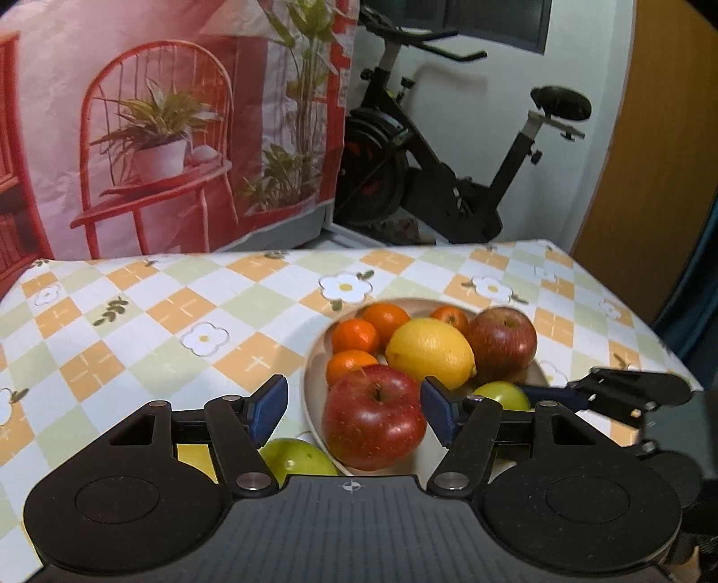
Between the point at (406,318) and the point at (151,414), the one that lies farther from the camera is the point at (406,318).
The 3D distance between the point at (562,371) and the point at (246,405) comes to 30.6 cm.
Ranking the point at (353,353) and the point at (562,371) by depth, the farther comes out as the point at (562,371).
Of the point at (233,552) and the point at (584,189), the camera is farther from the point at (584,189).
